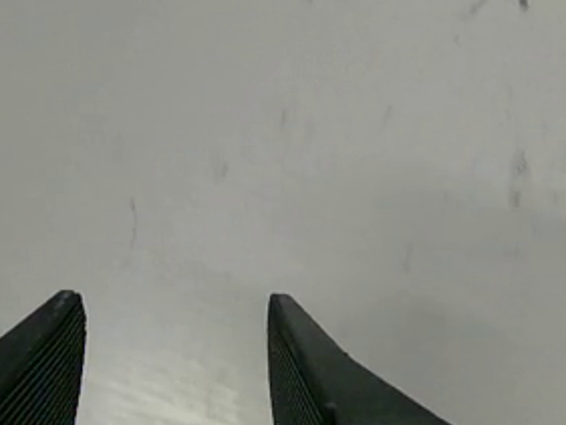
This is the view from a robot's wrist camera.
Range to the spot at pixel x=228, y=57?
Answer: 30.4 cm
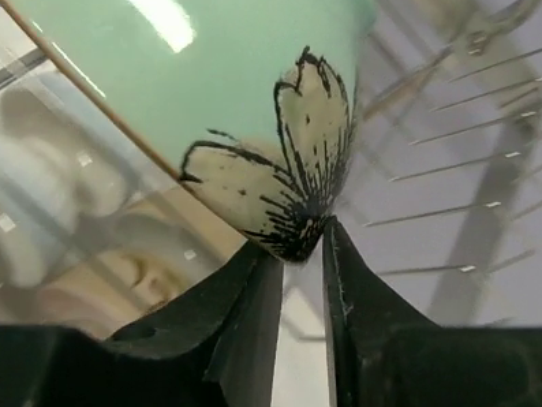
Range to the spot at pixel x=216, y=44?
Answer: 10.4 cm
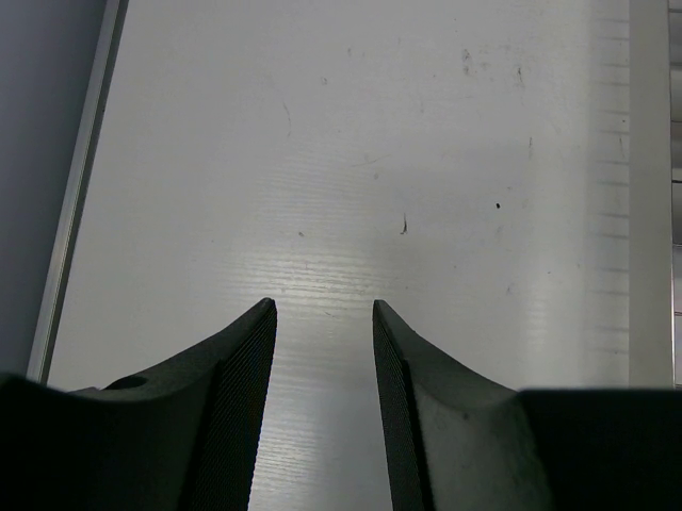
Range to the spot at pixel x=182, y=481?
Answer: 6.7 cm
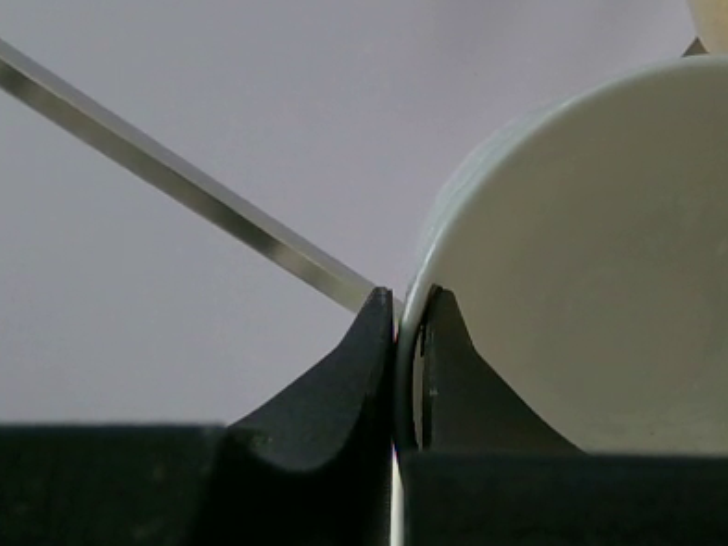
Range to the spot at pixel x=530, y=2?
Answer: 39.1 cm
